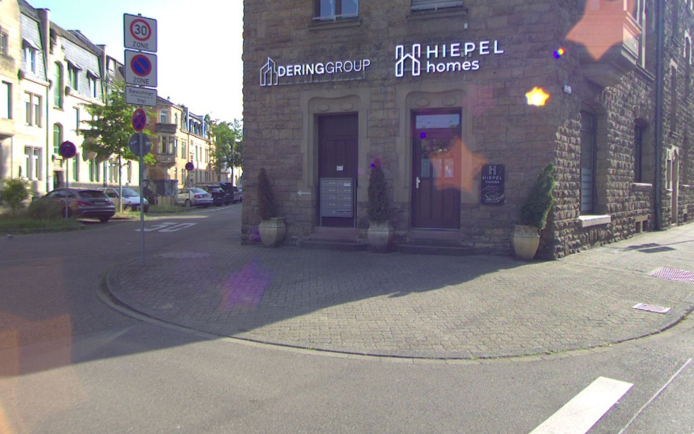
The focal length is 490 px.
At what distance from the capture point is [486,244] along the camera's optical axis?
10.4 meters

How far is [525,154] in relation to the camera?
1012 centimetres

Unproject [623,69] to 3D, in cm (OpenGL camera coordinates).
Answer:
(652, 337, -1188)

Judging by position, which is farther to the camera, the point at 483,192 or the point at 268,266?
the point at 483,192

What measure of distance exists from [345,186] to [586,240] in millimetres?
5571

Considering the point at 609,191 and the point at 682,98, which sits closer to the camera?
the point at 609,191

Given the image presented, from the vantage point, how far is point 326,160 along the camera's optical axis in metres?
11.8

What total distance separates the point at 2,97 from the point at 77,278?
89.2 feet

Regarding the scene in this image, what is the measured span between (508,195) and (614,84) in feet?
17.8

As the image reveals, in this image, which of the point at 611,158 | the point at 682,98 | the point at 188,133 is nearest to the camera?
the point at 611,158

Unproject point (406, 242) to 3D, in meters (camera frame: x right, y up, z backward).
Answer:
(1.29, -0.53, -10.83)

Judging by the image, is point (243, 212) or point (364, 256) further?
point (243, 212)

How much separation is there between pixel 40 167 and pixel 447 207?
33006 mm

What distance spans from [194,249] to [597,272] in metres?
8.13

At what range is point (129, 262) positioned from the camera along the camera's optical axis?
9199 millimetres

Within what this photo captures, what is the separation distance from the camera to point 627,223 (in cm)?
1413

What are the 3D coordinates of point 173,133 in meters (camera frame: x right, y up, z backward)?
(-22.26, 10.20, -60.80)

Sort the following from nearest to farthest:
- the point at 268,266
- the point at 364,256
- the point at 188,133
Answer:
1. the point at 268,266
2. the point at 364,256
3. the point at 188,133

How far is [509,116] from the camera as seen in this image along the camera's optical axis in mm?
10107

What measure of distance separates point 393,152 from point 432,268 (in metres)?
3.13

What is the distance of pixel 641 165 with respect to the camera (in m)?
16.9

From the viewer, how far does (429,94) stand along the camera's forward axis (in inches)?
419

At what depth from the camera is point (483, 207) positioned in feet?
34.1
